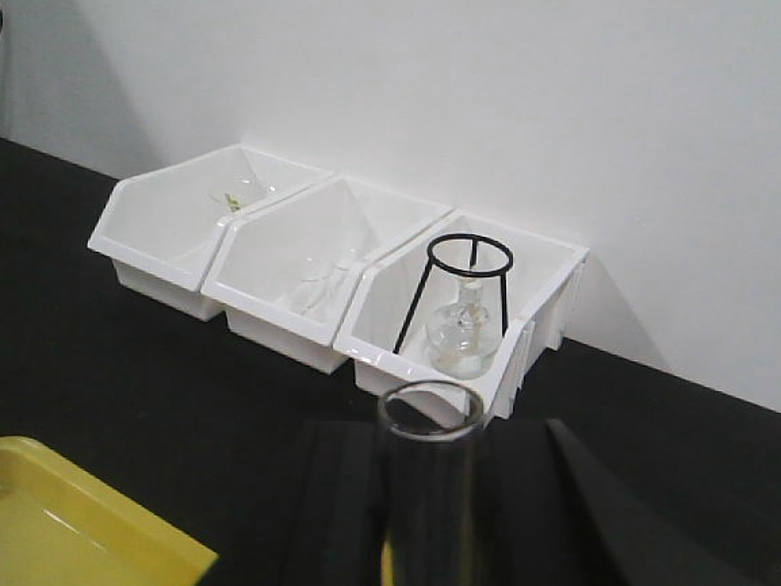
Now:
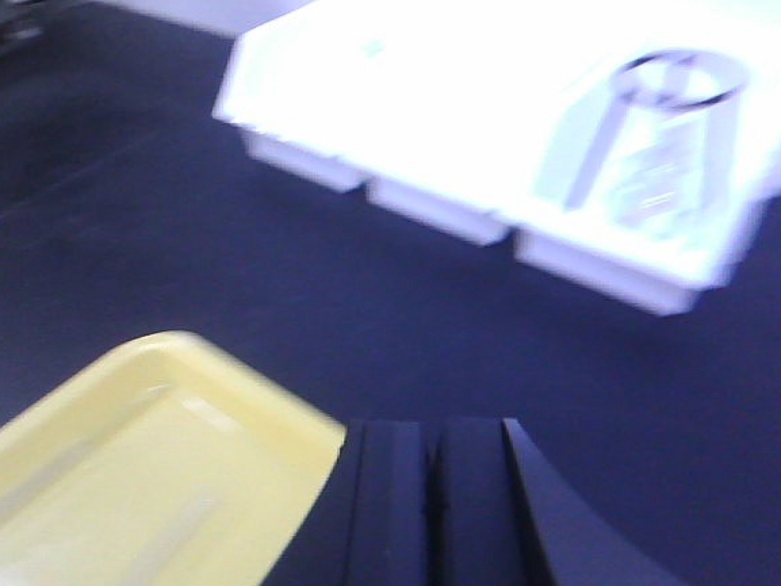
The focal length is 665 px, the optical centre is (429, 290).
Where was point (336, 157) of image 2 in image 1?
[198, 289]
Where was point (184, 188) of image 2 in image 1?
[47, 309]
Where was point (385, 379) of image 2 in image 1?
[217, 487]
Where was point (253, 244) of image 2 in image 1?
[108, 363]
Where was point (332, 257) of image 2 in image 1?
[182, 379]
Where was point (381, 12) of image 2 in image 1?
[253, 173]
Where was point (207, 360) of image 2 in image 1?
[50, 465]
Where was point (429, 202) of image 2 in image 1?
[277, 334]
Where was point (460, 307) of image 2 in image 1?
[294, 427]
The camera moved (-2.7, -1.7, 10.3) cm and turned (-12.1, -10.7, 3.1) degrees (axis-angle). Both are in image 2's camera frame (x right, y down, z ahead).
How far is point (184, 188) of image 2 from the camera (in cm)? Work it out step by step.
Match in image 1: (47, 309)
Lens distortion: small
Corrected for the turn = (47, 309) rotated by (12.1, 10.7, -3.1) degrees = (192, 187)
Parallax in x = 192 − 184 = 8 px, too small to triangulate
Depth by eye ≈ 65.6 cm
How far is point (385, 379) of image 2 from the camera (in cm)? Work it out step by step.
Match in image 1: (217, 487)
Lens distortion: small
Corrected for the turn = (217, 487) rotated by (12.1, 10.7, -3.1) degrees = (360, 343)
Parallax in y = 343 − 379 = -36 px
Pixels from centre = 343 − 290 = 53 px
Depth = (focal length × move down − pixels from centre × move ahead) ÷ parallax = (665 × (-1.7) − 53 × 10.3) ÷ (-36) = (-1130.5 − 545.9) ÷ (-36) = -1676.4 ÷ (-36) = 46.6 cm
